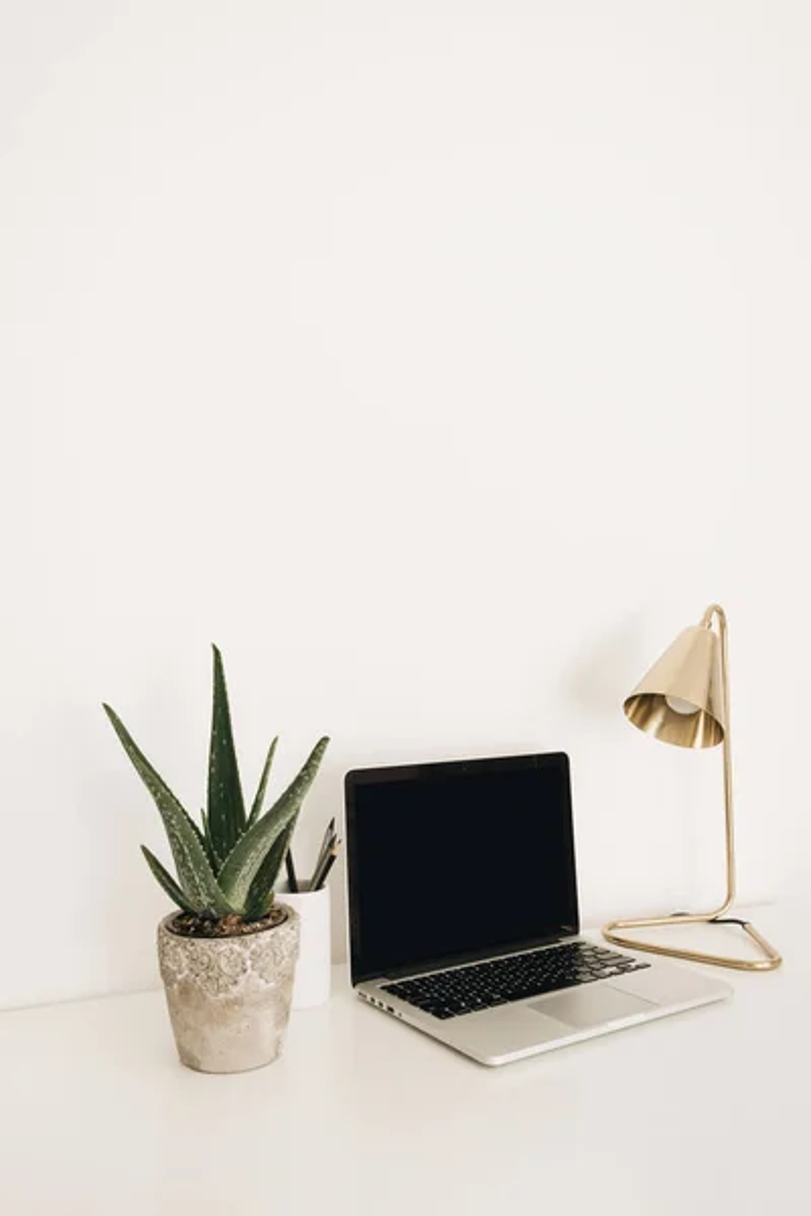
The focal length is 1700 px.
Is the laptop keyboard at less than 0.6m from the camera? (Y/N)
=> N.
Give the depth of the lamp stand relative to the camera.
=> Approx. 1.78m.
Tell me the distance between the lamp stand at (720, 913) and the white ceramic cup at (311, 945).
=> Approx. 0.48m.
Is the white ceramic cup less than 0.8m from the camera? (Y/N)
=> N.
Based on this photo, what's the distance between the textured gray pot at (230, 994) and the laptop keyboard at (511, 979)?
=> Approx. 0.30m.
